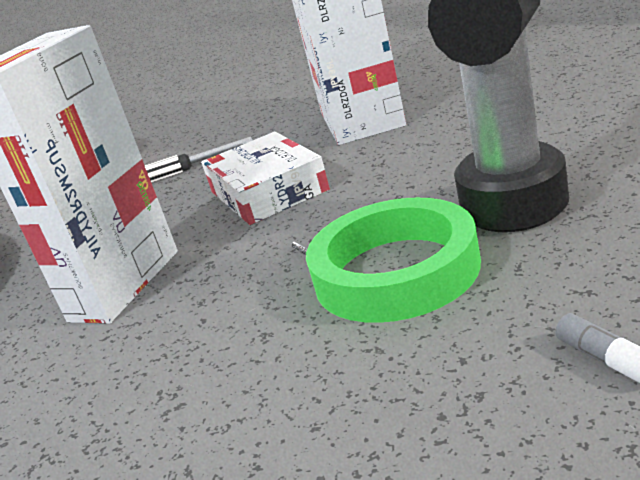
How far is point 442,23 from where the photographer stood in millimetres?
421

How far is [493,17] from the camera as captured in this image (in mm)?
408

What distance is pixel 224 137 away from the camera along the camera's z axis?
0.766 metres

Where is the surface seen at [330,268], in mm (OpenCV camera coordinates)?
(6, 17, 438)

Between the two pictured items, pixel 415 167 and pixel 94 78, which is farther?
pixel 415 167

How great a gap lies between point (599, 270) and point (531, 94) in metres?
0.112

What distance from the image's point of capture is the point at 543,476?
0.303m

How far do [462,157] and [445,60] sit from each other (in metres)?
0.259

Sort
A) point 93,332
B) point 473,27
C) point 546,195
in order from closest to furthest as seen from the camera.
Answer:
point 473,27, point 546,195, point 93,332

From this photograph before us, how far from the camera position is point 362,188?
58.0 cm

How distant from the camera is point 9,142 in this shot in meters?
0.438

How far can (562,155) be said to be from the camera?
18.62 inches

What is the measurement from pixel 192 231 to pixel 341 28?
0.681 feet

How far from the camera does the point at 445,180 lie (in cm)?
55.7

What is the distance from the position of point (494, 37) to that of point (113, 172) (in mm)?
256

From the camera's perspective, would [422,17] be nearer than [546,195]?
No

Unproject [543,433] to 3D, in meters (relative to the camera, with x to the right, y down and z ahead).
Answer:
(0.095, 0.082, 0.322)
